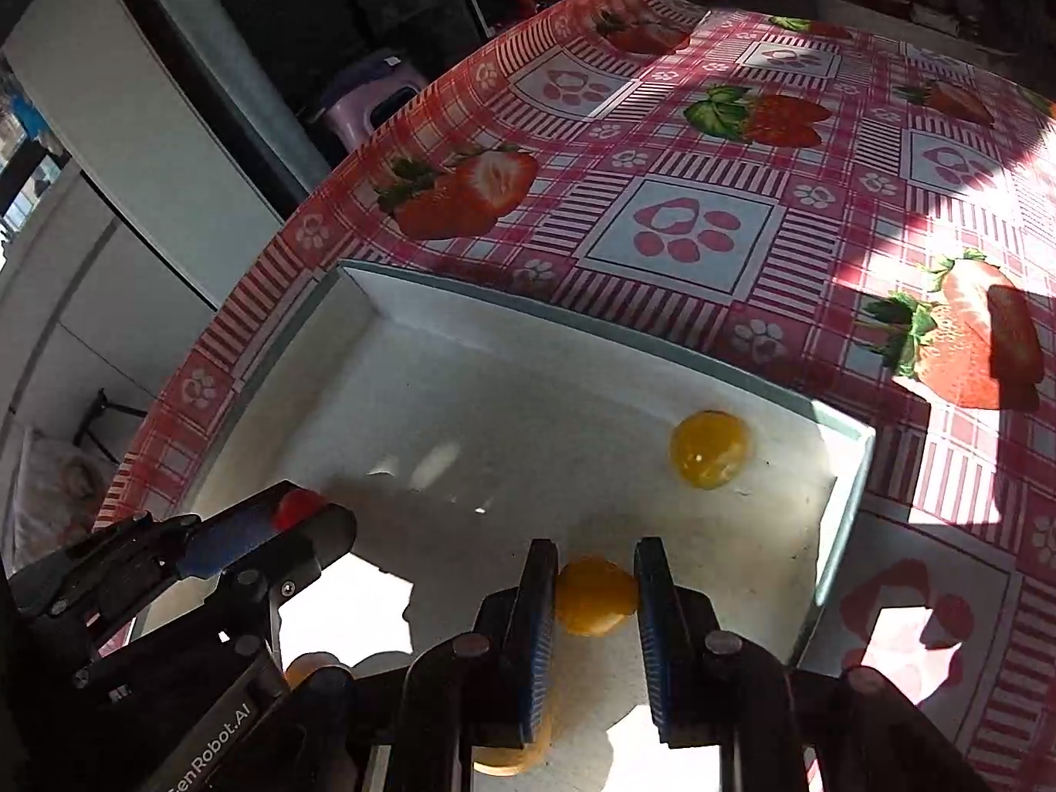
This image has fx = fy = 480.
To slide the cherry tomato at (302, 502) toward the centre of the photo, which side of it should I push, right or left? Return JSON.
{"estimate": "left"}
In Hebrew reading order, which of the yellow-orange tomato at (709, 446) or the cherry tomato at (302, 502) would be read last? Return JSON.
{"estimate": "the cherry tomato"}
